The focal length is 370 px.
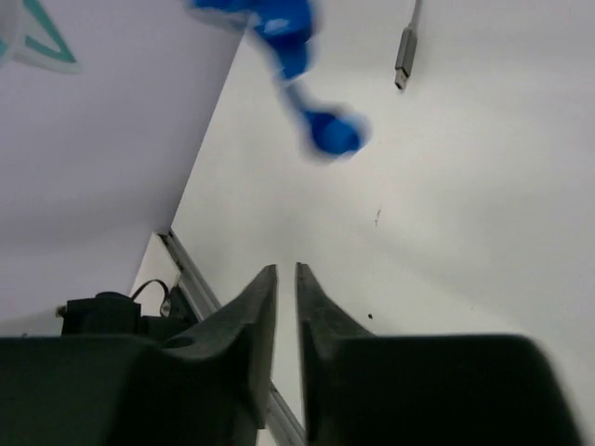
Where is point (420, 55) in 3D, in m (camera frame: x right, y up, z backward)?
(0.100, 0.140, -0.299)

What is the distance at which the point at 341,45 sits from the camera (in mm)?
386

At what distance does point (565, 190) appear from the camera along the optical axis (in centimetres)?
19.8

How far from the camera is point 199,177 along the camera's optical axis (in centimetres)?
61.1

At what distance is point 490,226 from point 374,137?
0.435ft

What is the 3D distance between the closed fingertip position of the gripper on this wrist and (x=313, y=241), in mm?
203

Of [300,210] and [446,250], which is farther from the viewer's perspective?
[300,210]

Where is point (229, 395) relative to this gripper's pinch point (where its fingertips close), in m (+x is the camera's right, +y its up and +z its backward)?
(-0.006, -0.008, 0.091)

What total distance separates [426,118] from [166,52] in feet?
1.685

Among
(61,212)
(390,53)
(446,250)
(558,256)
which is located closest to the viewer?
(558,256)

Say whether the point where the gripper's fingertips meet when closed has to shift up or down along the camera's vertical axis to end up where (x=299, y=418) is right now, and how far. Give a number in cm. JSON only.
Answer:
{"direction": "down", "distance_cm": 14.7}

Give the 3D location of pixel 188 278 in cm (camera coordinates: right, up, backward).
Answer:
(-16.7, -7.9, -55.3)

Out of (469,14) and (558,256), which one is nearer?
(558,256)

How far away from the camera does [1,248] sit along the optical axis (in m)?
0.606

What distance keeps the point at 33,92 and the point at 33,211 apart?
0.631 feet

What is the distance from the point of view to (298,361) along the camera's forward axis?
0.331 meters

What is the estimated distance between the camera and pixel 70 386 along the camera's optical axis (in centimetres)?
3.1

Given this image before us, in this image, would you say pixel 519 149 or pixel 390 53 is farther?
pixel 390 53

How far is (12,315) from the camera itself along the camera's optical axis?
25.76 inches

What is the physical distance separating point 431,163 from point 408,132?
38 millimetres

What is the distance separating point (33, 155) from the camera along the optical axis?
1.906 feet

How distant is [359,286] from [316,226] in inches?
3.22

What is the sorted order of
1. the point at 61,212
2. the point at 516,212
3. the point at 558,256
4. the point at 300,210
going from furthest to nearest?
1. the point at 61,212
2. the point at 300,210
3. the point at 516,212
4. the point at 558,256

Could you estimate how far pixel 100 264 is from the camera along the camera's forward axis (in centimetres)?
69.5

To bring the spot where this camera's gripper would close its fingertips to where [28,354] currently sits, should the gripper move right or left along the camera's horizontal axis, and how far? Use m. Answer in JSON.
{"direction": "left", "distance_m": 0.019}

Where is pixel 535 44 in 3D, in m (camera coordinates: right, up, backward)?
(0.149, 0.114, -0.229)

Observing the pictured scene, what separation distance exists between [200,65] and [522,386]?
2.351 feet
